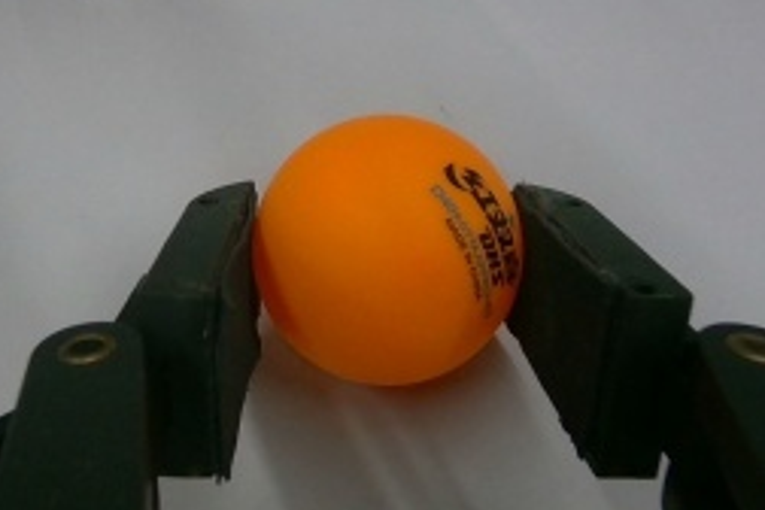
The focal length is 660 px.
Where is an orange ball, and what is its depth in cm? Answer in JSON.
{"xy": [387, 253], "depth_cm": 7.0}
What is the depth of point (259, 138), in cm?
13.2
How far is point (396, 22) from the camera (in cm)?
14.8
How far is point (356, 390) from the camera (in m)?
0.109
